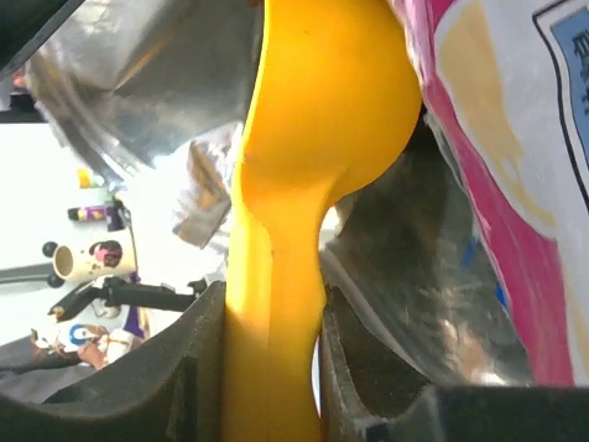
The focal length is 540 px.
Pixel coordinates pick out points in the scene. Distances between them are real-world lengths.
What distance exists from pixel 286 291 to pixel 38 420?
81 millimetres

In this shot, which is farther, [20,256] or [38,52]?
[20,256]

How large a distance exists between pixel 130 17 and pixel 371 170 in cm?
11.7

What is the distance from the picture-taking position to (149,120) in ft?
0.686

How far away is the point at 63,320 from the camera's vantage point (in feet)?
3.194

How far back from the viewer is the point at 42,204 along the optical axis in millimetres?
2708

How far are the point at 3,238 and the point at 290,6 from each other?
9.527 feet

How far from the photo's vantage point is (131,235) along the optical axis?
2541 mm

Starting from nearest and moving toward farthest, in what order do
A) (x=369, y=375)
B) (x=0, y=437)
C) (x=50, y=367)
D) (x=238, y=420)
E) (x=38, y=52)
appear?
(x=0, y=437), (x=369, y=375), (x=238, y=420), (x=38, y=52), (x=50, y=367)

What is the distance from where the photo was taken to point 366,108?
13.0cm

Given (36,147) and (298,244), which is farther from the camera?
(36,147)

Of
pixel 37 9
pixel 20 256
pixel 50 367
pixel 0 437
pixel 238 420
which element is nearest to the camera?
pixel 0 437

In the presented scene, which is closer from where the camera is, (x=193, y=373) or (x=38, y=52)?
(x=193, y=373)

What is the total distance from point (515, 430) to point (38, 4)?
0.191 metres

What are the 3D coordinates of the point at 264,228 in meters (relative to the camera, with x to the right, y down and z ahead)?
(-0.007, 0.002, 0.124)

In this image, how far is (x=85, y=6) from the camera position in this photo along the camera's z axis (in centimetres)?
19.1

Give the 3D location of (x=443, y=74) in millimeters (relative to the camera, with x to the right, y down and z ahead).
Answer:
(31, -30, 111)

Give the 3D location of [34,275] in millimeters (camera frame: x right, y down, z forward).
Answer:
(-1290, 270, 2656)

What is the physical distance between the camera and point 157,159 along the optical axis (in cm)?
20.7

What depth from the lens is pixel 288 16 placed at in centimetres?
12.6

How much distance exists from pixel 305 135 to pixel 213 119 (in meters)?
0.088

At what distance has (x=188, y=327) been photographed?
0.106 m

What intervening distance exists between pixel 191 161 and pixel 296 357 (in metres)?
0.110
